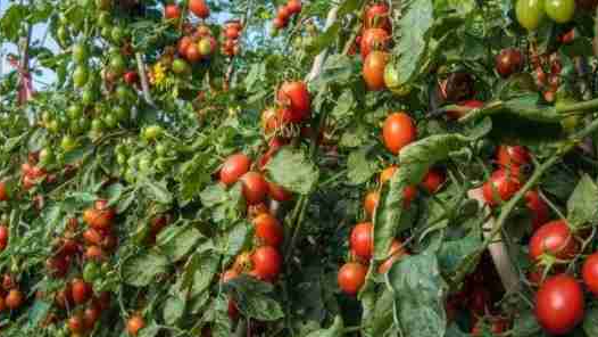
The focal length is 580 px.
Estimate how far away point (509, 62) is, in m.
0.66
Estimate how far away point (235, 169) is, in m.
0.78
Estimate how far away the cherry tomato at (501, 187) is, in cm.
57.3
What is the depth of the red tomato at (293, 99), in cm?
72.4
